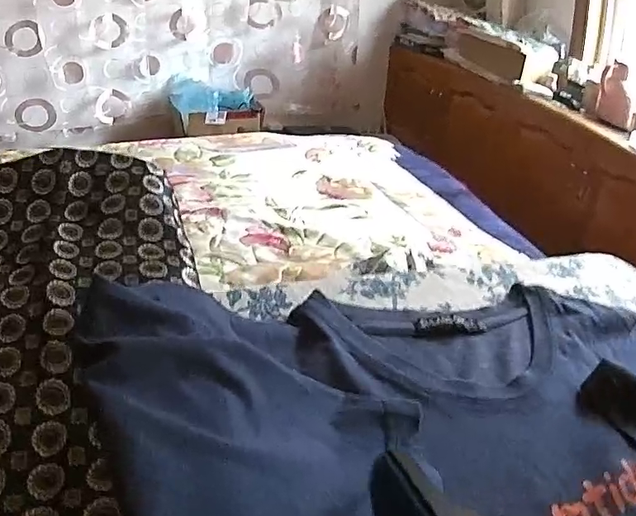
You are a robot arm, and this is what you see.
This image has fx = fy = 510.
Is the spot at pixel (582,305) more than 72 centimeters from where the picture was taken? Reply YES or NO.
NO.

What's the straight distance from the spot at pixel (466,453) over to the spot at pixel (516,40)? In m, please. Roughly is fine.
1.89 meters.

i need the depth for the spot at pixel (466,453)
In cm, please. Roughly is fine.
25 centimeters.

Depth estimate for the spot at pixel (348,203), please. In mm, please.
1164 millimeters.

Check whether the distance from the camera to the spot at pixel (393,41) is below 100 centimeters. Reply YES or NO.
NO.

